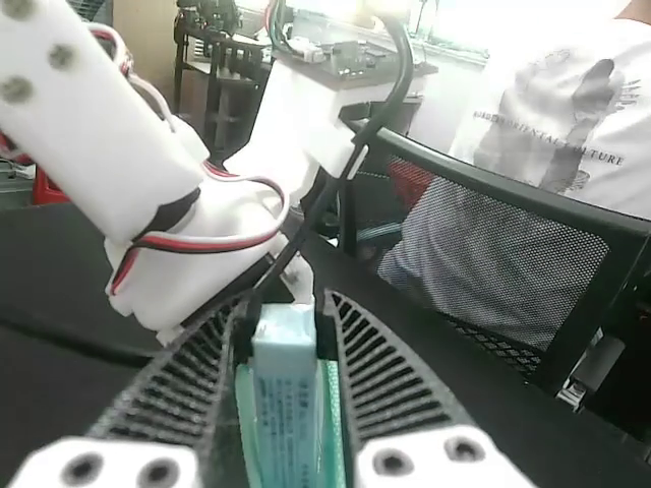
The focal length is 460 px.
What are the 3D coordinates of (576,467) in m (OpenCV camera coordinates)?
(0.214, 0.192, 0.385)

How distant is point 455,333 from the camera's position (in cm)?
52.1

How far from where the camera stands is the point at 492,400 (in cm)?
43.8

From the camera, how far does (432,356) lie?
0.48 meters

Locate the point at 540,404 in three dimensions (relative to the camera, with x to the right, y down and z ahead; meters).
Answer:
(0.212, 0.161, 0.446)

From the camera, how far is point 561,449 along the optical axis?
0.40 m

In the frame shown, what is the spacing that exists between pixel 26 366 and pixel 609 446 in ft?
1.66

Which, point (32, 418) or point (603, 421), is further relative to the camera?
point (603, 421)

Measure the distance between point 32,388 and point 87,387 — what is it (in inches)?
1.58

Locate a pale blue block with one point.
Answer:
[286, 390]

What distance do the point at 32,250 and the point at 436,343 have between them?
457 mm

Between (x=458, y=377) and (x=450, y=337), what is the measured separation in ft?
0.21

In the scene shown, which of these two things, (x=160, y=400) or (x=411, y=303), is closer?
(x=160, y=400)

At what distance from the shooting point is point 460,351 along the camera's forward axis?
494 millimetres

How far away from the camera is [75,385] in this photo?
1.206 feet

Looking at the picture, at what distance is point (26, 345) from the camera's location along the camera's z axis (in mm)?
395

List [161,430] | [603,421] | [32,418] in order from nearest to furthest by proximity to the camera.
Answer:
[161,430]
[32,418]
[603,421]

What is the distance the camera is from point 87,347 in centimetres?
40.6
